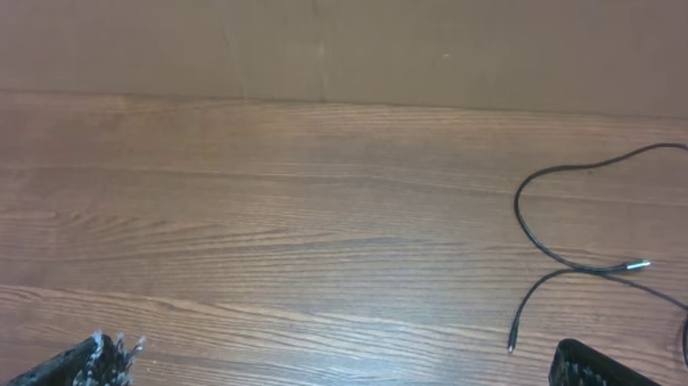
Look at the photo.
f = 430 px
The spot at column 112, row 105 has a depth from the camera of 31.5 inches.
Comparing how far the spot at column 88, row 242 and the spot at column 164, row 72 are from the camera, the nearer is the spot at column 88, row 242.
Along the camera's viewing axis, the spot at column 573, row 150 is 27.2 inches out.
Relative to the camera, the spot at column 651, row 80 sits at a depth of 25.9 inches.
